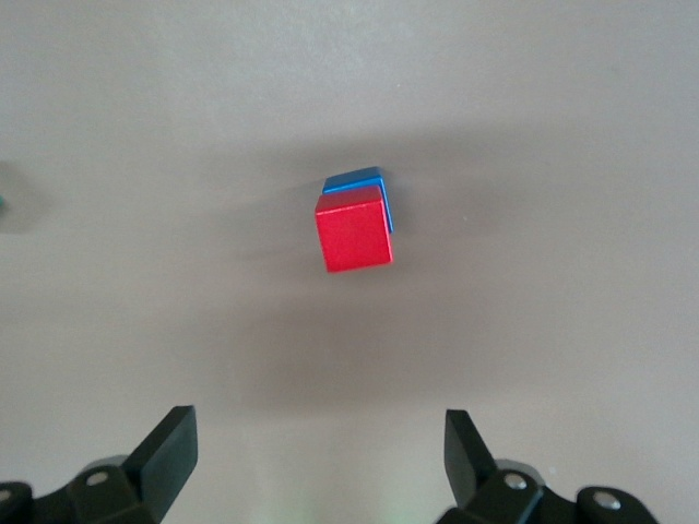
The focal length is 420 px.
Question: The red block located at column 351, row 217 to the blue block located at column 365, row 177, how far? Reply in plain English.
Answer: The distance of the red block located at column 351, row 217 from the blue block located at column 365, row 177 is about 6.5 cm.

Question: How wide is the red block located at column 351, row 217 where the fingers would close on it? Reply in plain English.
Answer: The real width of the red block located at column 351, row 217 is roughly 4.9 cm.

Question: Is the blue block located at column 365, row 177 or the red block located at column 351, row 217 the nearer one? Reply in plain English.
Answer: Out of the blue block located at column 365, row 177 and the red block located at column 351, row 217, closest to the camera is the red block.

